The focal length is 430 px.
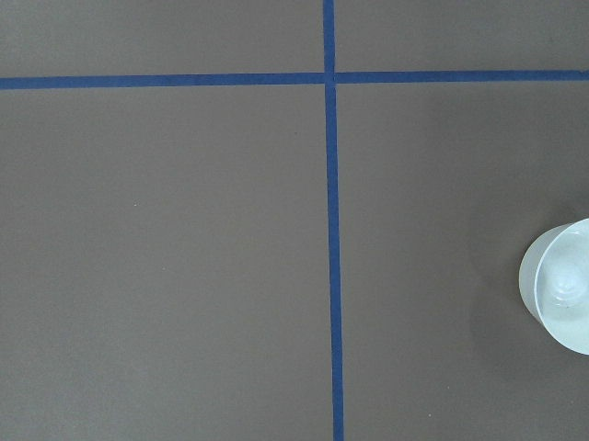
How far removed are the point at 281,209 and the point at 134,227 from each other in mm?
130

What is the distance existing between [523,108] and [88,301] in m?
0.43

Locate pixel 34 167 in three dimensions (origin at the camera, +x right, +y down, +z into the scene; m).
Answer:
(-0.225, -0.048, 0.369)

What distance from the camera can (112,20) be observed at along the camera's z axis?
1.196ft

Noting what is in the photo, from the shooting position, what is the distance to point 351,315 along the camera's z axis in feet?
1.29

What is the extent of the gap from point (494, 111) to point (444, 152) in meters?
0.06

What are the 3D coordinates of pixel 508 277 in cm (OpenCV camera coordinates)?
(19.9, 5.0, 39.9)

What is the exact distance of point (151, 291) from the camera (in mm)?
381

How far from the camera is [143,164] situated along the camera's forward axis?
37.4 centimetres

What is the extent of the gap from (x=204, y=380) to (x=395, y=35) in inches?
13.95

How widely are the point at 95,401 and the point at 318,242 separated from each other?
0.25 metres

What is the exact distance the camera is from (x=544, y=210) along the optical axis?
0.40 m

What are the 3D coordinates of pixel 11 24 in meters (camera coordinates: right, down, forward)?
(-0.240, -0.169, 0.360)

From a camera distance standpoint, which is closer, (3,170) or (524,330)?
(3,170)

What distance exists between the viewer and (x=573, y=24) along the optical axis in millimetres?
387

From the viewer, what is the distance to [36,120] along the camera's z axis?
14.42 inches

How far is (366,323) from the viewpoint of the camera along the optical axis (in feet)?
1.29

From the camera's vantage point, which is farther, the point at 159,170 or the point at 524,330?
the point at 524,330

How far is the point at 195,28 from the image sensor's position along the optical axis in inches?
14.52

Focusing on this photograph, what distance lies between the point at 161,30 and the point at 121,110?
3.03 inches
